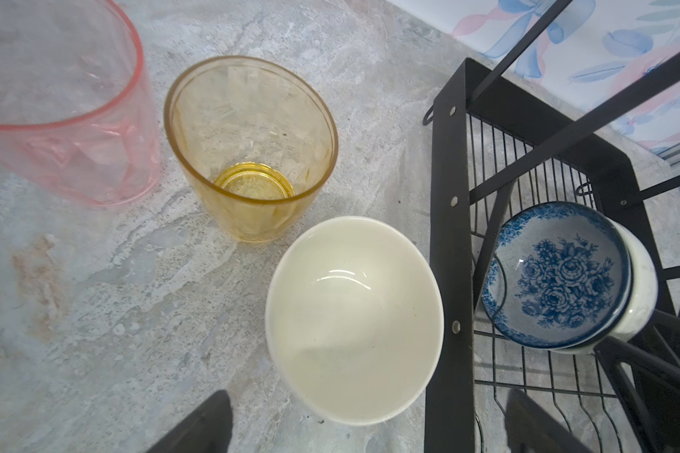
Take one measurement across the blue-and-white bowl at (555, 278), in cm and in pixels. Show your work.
Physical span: about 11.3 cm
Opposite edges: (538, 348), (583, 205)
Span in pixels = sqrt((583 - 538)^2 + (348 - 205)^2) = 150 px
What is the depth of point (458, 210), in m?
0.224
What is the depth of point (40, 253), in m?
0.164
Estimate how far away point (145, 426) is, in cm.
16.0
